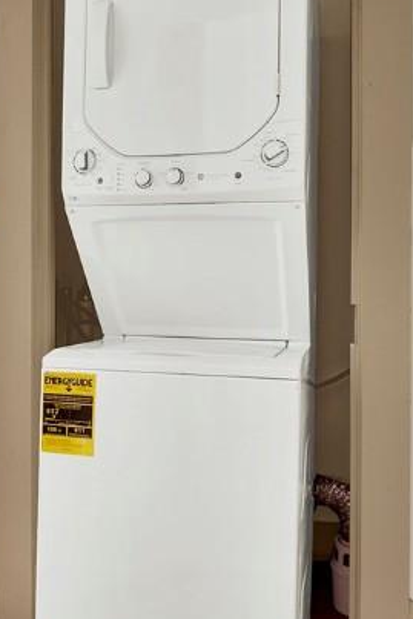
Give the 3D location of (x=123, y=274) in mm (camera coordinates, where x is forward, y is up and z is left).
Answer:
(1570, 85, 196)

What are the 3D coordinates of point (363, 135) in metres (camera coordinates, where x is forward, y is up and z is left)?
(1.51, 0.39, -0.35)

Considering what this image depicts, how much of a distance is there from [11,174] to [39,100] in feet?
0.66

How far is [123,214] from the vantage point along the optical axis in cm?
148

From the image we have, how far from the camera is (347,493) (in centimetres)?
194

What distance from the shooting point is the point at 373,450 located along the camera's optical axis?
1.54 m

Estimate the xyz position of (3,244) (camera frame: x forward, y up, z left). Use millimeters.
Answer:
(1666, 164, 512)

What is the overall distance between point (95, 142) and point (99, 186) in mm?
101

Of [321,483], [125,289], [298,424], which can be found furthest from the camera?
[321,483]

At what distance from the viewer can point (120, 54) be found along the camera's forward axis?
1.44 meters

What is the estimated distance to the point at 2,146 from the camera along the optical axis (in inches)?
65.1

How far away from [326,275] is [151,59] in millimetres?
1075

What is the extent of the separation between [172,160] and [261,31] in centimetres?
32

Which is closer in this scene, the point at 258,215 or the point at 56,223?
the point at 258,215

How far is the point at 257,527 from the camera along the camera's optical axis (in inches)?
53.2

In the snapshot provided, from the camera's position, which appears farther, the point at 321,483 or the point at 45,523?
the point at 321,483

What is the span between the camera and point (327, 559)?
2.26 metres

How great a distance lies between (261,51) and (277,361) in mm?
637

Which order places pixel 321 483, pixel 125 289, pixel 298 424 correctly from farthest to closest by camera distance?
1. pixel 321 483
2. pixel 125 289
3. pixel 298 424

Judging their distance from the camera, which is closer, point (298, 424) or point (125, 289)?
point (298, 424)

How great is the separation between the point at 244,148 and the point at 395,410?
671 mm

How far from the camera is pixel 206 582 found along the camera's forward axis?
138 cm

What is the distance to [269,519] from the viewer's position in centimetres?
134
